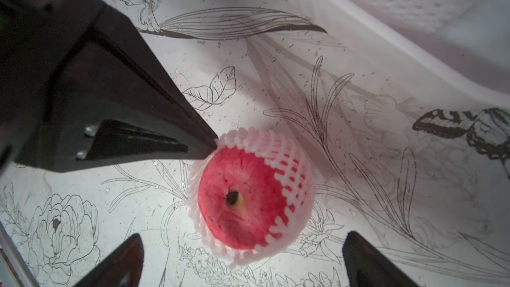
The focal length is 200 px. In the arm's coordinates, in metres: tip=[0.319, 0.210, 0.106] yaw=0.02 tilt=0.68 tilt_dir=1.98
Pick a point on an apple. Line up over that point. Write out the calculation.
Apple: at (240, 202)
Spot straight below the gripper: (254, 232)
Offset right in the image ≈ -0.009 m
Offset up in the image ≈ 0.014 m
Image right, in the arm's axes = (cos(yaw), sin(yaw)) = (cos(0.02), sin(0.02)) = (1.000, 0.020)
Image up, in the arm's axes = (-sin(yaw), cos(yaw)) = (-0.020, 1.000)
Move = offset right * image right + offset up * image up = -0.009 * (1.000, 0.020) + 0.014 * (-0.020, 1.000) = (-0.009, 0.014) m
Target = tip + move = (0.319, 0.210) + (-0.009, 0.014) = (0.310, 0.224) m
Distance to move = sqrt((-0.009)^2 + 0.014^2) = 0.017 m
Lined up before moving (within 0.02 m)? 0.017 < 0.02, so yes
